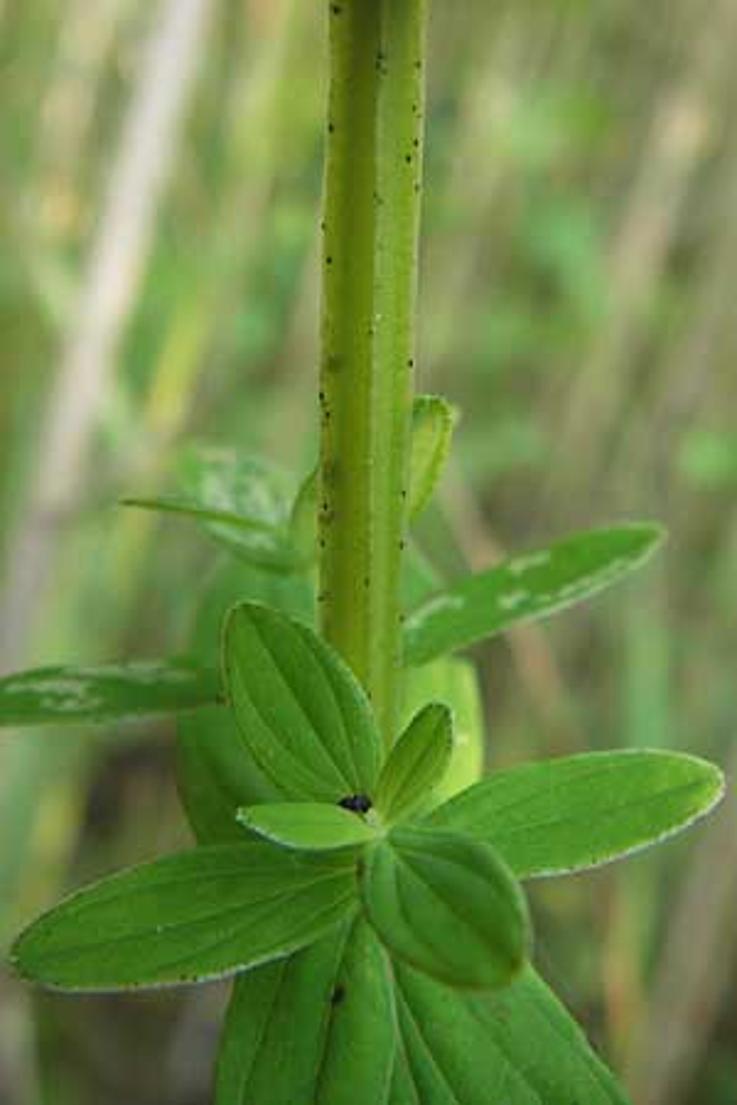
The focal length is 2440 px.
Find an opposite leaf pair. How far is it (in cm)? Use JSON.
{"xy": [389, 860], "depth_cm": 12.1}
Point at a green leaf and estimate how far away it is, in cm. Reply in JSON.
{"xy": [187, 919], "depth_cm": 12.5}
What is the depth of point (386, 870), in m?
0.120
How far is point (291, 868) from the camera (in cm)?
12.6
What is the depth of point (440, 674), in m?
0.154
